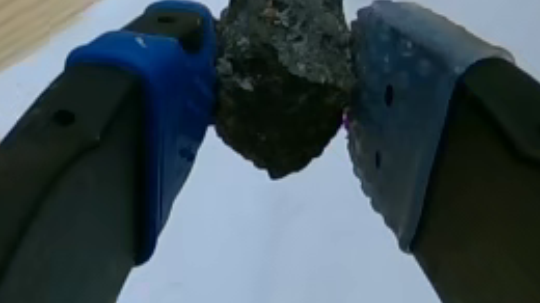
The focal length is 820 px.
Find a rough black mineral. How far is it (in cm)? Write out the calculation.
Pixel: (287, 69)
Opposite edges: (218, 60), (349, 63)
Size in the image = sqrt((349 - 218)**2 + (63 - 60)**2) = 131 px
Physical size ~ 2.1 cm
Depth = focal length * physical size / size in the image = 820 * 2.1 / 131 = 13.1 cm
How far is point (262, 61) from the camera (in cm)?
13.1
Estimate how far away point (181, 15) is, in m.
0.13
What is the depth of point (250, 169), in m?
0.24
